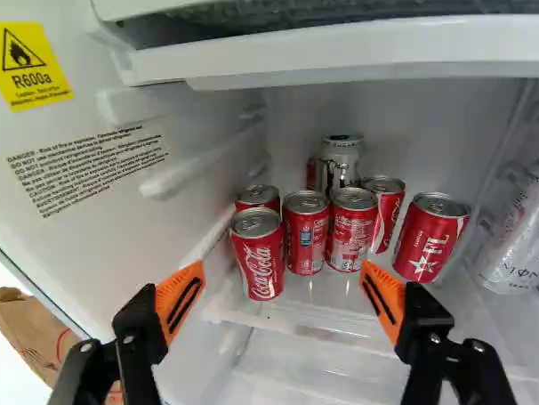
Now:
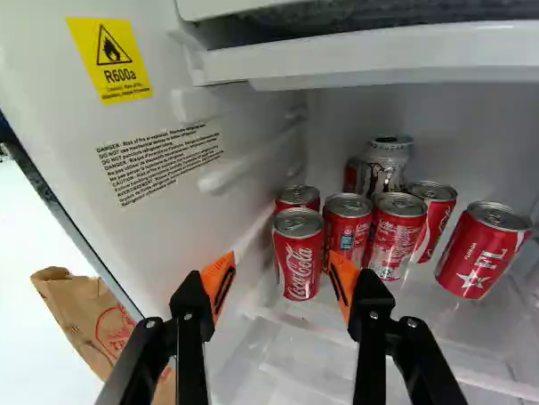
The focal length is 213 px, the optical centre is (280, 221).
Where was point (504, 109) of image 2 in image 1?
[446, 104]
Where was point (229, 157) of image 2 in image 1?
[175, 160]
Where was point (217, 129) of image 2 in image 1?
[158, 131]
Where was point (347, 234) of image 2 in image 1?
[306, 231]
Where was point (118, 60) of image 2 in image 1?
[29, 65]
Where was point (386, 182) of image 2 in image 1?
[342, 178]
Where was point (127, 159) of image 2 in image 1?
[46, 167]
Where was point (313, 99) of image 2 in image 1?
[270, 97]
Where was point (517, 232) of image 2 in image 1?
[457, 218]
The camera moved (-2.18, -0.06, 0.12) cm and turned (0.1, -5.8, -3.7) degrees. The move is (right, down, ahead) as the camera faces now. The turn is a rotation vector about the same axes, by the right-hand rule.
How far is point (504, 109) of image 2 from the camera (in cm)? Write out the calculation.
Match in image 1: (446, 104)
Lens distortion: too large to triangulate
Estimated depth ≈ 28.2 cm
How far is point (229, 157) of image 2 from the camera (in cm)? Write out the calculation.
Match in image 1: (175, 160)
Lens distortion: small
Without the rotation = (175, 160) rotated by (-0.1, 5.8, 3.7) degrees = (205, 157)
Disparity in x = 205 - 229 = -24 px
Pixels from centre = 205 - 280 = -75 px
Depth = (focal length × move right - pixels from centre × move ahead) / disparity = (213 × (-2.18) - (-75) × 0.12) / (-24) = (-464.34 - (-9)) / (-24) = -455.34 / (-24) = 19.0 cm
